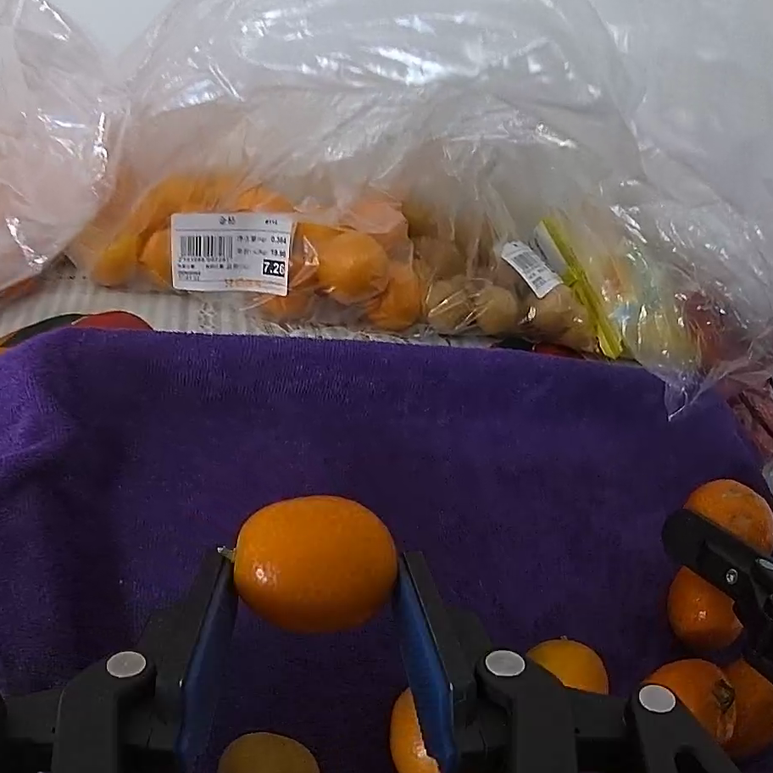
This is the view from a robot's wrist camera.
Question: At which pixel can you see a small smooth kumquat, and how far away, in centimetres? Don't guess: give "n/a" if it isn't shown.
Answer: [316, 563], 10.3cm

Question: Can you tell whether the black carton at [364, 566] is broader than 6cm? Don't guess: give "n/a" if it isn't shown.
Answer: n/a

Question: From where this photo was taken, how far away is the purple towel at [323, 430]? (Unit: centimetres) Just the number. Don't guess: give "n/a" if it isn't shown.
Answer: 19.5

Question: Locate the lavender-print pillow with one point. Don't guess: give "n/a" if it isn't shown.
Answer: n/a

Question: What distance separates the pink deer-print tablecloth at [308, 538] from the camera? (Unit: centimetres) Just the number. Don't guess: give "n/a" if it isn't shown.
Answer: n/a

